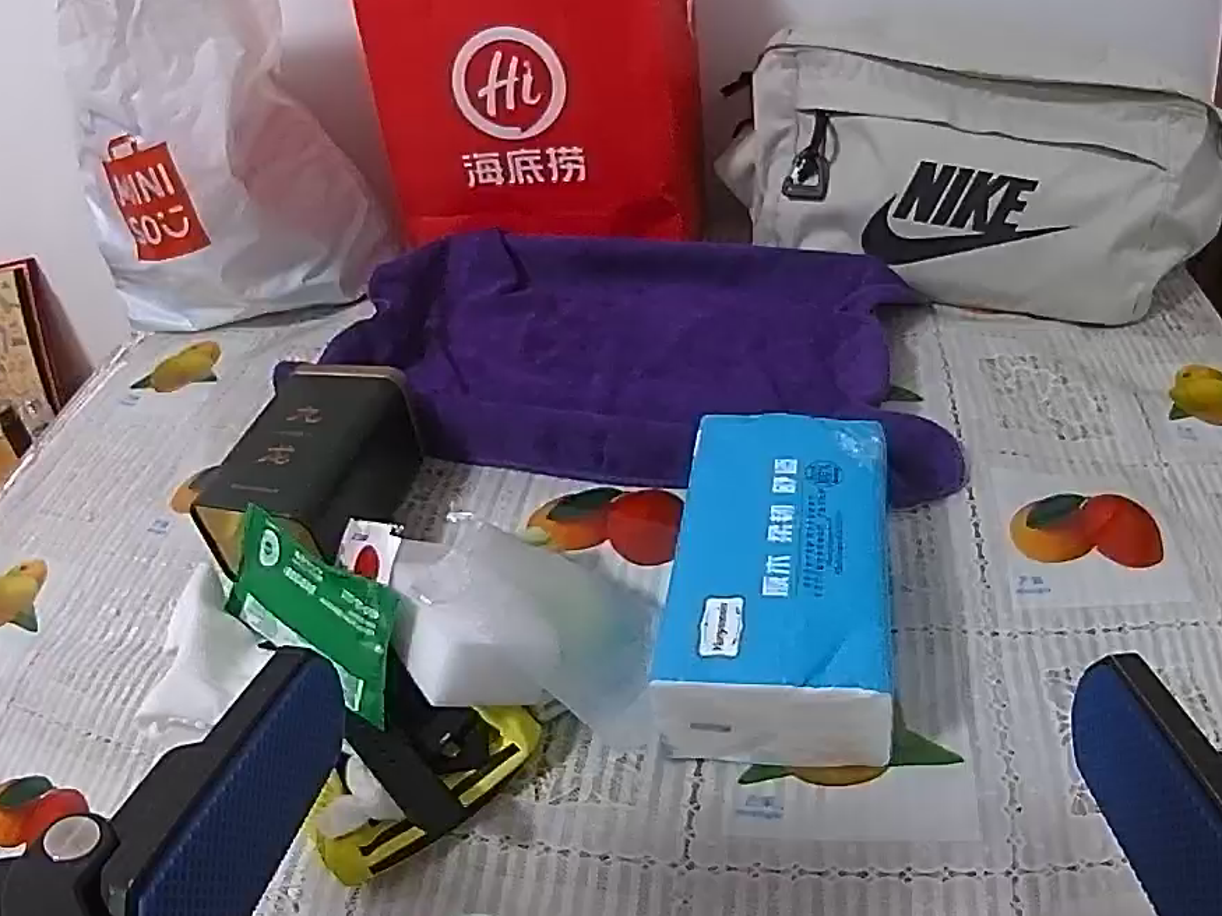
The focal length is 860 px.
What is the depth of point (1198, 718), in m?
0.315
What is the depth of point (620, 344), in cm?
56.3
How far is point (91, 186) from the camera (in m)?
0.550
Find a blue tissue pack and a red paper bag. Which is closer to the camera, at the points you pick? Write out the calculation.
Blue tissue pack: pixel (773, 659), depth ≈ 29.7 cm
Red paper bag: pixel (532, 49), depth ≈ 54.8 cm
Depths: 29.7 < 54.8
Closer: blue tissue pack
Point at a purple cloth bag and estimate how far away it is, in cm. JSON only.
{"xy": [570, 358], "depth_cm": 55.2}
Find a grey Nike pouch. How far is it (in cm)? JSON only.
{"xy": [1013, 175], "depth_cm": 53.6}
